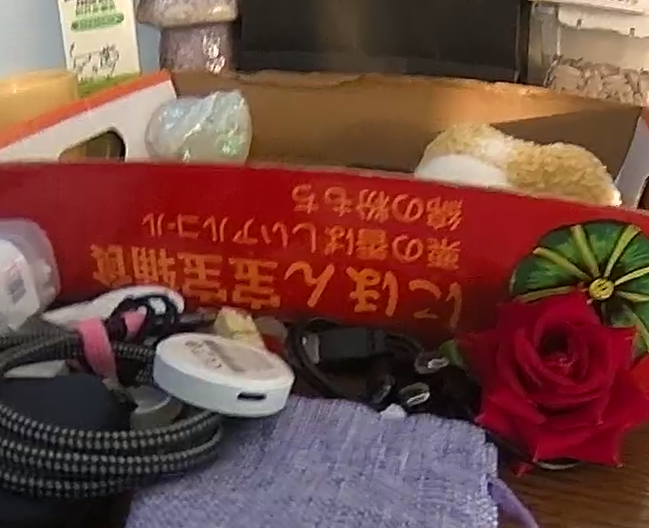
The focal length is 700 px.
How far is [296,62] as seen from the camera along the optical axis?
2.070 feet

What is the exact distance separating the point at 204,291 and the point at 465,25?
393 mm

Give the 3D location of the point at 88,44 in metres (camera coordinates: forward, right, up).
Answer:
(0.629, -0.221, 0.220)

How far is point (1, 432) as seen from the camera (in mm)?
160

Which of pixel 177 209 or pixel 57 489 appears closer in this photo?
pixel 57 489

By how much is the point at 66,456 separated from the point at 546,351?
0.457ft

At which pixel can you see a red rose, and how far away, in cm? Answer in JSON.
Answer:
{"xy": [561, 369], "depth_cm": 19.3}

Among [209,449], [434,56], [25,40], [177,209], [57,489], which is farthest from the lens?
[25,40]

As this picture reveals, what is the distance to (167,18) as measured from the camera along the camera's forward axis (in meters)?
0.641

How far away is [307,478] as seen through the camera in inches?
6.79

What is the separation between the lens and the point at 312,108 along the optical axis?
46.2 cm

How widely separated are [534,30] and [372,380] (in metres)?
0.432

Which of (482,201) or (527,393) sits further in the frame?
(482,201)

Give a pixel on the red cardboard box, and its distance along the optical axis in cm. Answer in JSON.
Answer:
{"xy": [312, 265], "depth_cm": 25.4}

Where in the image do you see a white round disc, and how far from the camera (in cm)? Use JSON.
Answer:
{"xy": [223, 374], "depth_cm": 18.8}

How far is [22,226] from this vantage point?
280 millimetres

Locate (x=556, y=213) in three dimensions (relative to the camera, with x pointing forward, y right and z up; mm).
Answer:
(216, 74, 18)

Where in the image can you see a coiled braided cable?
(68, 416)

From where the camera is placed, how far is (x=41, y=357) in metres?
0.208

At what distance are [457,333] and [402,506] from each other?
9.5 cm

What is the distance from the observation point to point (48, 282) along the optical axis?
28.1 cm
